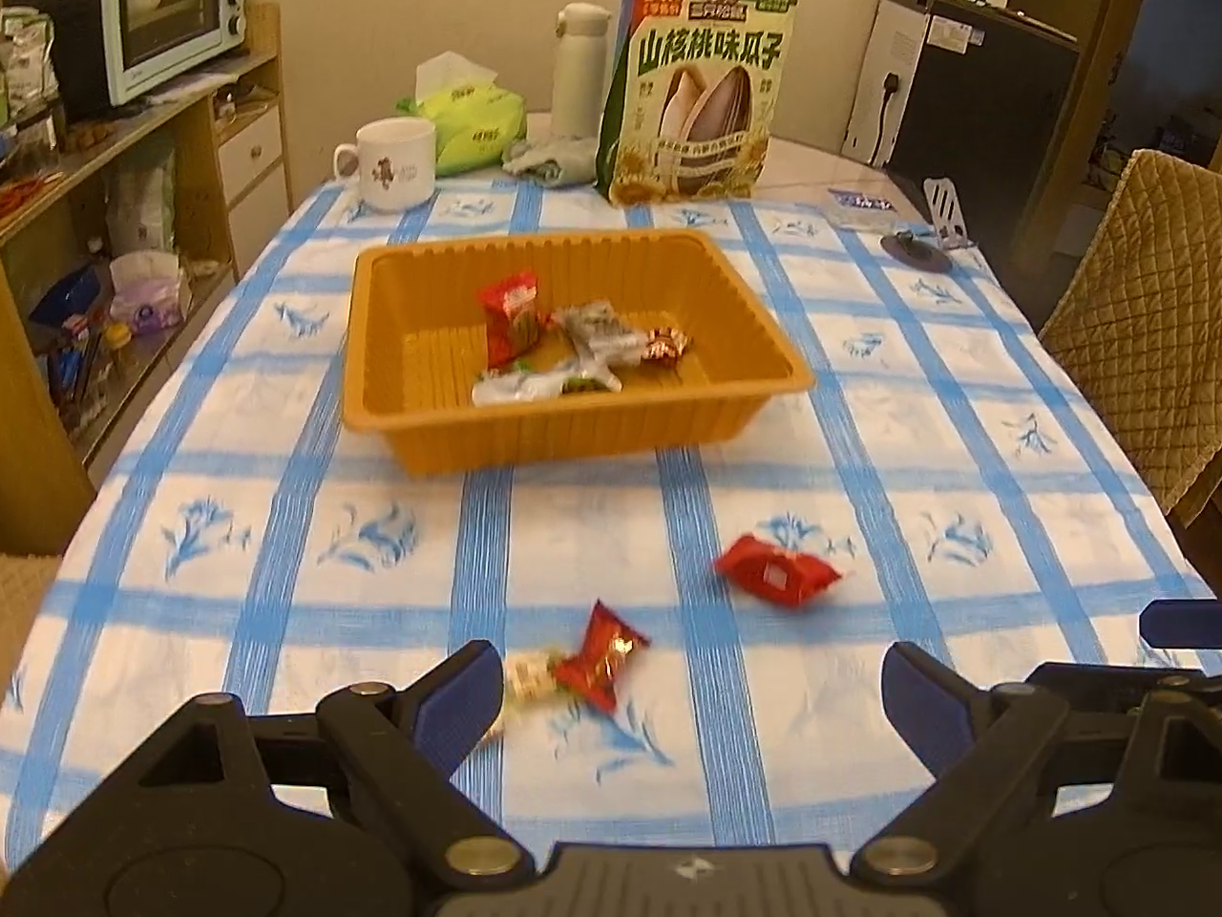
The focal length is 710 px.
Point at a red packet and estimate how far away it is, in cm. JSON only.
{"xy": [776, 572], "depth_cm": 37.2}
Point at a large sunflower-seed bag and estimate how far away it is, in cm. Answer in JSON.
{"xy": [705, 109], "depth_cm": 68.2}
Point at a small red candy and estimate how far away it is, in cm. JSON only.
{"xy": [600, 653], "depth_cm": 32.5}
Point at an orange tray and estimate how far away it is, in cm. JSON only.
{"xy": [397, 438], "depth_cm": 37.2}
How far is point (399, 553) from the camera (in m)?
0.366
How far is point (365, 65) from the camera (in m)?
1.186
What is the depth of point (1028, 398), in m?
0.585
